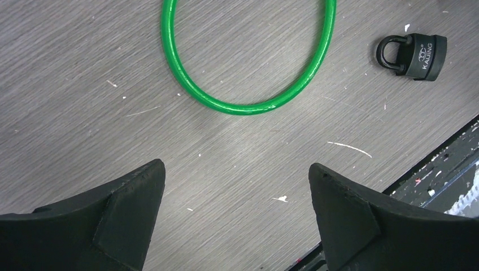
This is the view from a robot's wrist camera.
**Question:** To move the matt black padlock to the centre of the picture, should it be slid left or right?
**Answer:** Left.

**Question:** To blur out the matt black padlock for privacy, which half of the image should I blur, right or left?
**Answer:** Right.

